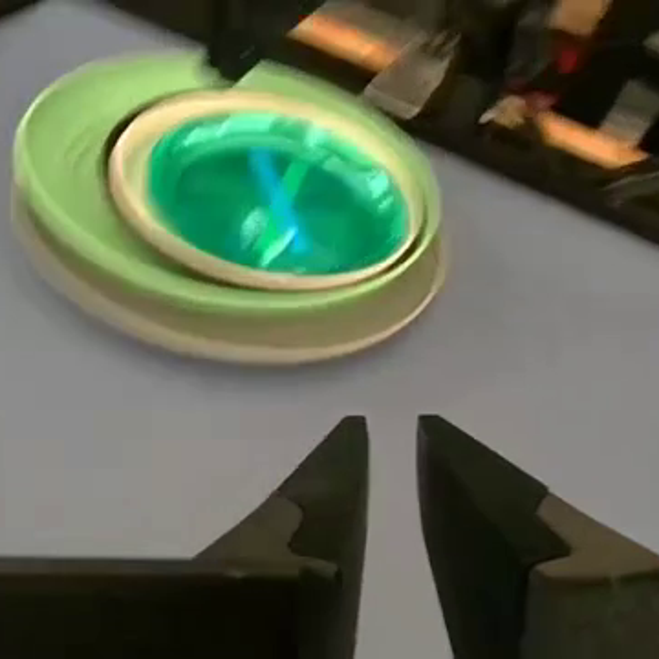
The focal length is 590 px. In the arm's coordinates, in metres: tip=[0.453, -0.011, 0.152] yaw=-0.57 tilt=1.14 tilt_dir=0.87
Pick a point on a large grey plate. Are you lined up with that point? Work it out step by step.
Large grey plate: pixel (222, 343)
Going straight down, the gripper lands: below the picture
Error right in the picture ≈ -0.029 m
Error up in the picture ≈ 0.144 m
Picture right, in the arm's axes = (cos(yaw), sin(yaw)) = (cos(-0.57), sin(-0.57)) = (0.842, -0.540)
Picture up, in the arm's axes = (-sin(yaw), cos(yaw)) = (0.540, 0.842)
Move = error right × picture right + error up × picture up = -0.029 × (0.842, -0.540) + 0.144 × (0.540, 0.842) = (0.053, 0.137) m
Target = tip + move = (0.453, -0.011) + (0.053, 0.137) = (0.506, 0.126) m
Length of the move = √(0.053² + 0.137²) = 0.147 m
Lined up (within 0.02 m)? 0.147 ≥ 0.02, so no
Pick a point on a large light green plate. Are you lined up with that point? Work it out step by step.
Large light green plate: pixel (64, 154)
Going straight down, the gripper lands: below the picture
Error right in the picture ≈ -0.139 m
Error up in the picture ≈ 0.255 m
Picture right, in the arm's axes = (cos(yaw), sin(yaw)) = (cos(-0.57), sin(-0.57)) = (0.842, -0.540)
Picture up, in the arm's axes = (-sin(yaw), cos(yaw)) = (0.540, 0.842)
Move = error right × picture right + error up × picture up = -0.139 × (0.842, -0.540) + 0.255 × (0.540, 0.842) = (0.021, 0.290) m
Target = tip + move = (0.453, -0.011) + (0.021, 0.290) = (0.474, 0.279) m
Length of the move = √(0.021² + 0.290²) = 0.291 m
Lined up (within 0.02 m)? 0.291 ≥ 0.02, so no
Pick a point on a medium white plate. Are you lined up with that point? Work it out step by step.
Medium white plate: pixel (132, 169)
Going straight down, the gripper lands: below the picture
Error right in the picture ≈ -0.098 m
Error up in the picture ≈ 0.248 m
Picture right, in the arm's axes = (cos(yaw), sin(yaw)) = (cos(-0.57), sin(-0.57)) = (0.842, -0.540)
Picture up, in the arm's axes = (-sin(yaw), cos(yaw)) = (0.540, 0.842)
Move = error right × picture right + error up × picture up = -0.098 × (0.842, -0.540) + 0.248 × (0.540, 0.842) = (0.051, 0.262) m
Target = tip + move = (0.453, -0.011) + (0.051, 0.262) = (0.504, 0.251) m
Length of the move = √(0.051² + 0.262²) = 0.267 m
Lined up (within 0.02 m)? 0.267 ≥ 0.02, so no
